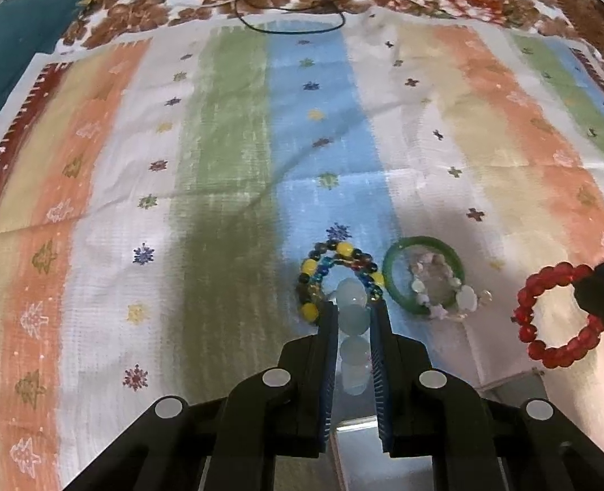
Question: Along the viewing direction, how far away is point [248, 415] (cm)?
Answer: 6.7 centimeters

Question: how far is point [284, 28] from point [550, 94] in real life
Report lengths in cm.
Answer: 48.9 centimeters

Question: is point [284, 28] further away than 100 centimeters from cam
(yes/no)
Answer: no

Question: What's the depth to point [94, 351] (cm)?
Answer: 25.8 centimeters

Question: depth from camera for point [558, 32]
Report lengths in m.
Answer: 0.581 meters

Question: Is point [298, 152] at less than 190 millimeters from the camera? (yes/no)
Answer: no

